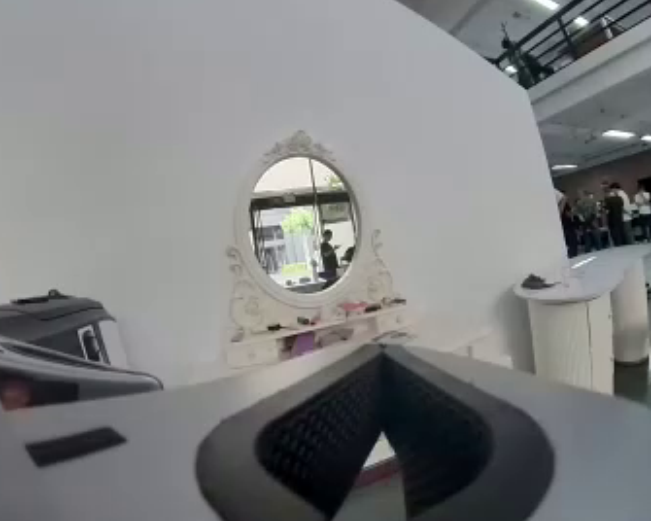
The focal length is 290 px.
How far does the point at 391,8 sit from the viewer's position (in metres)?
1.290

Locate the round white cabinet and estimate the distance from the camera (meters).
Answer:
(580, 319), 0.981 meters

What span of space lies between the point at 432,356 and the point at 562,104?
438.4 centimetres

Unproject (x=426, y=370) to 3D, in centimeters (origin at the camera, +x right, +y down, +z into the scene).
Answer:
(3.2, 3.8, 9.4)

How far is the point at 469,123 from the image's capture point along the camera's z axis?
1399mm

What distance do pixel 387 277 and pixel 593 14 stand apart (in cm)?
430.1

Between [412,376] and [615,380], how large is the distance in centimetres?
212.2

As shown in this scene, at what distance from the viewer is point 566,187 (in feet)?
17.820

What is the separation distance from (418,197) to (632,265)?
1.255m

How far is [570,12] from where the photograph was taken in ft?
6.917

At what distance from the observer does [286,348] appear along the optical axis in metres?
1.062

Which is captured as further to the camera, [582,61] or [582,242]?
[582,242]

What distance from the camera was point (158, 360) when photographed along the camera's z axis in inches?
41.24

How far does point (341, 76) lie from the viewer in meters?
1.198

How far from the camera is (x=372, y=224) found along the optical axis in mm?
1231

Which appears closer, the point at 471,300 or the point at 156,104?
the point at 156,104

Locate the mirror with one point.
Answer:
(298, 220)

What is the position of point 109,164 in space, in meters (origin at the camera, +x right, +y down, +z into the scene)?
(-0.816, -0.318, 0.966)

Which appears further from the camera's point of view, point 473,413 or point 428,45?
point 428,45
